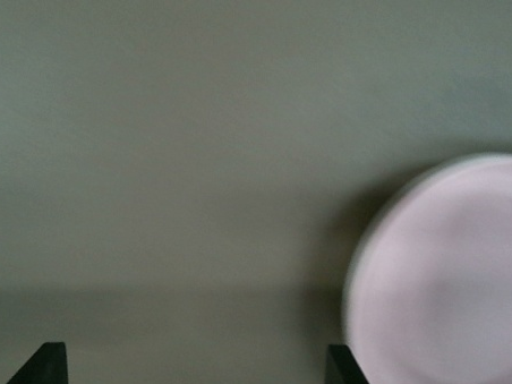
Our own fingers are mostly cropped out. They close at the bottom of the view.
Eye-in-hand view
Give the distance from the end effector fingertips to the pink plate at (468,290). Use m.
roughly 0.218 metres

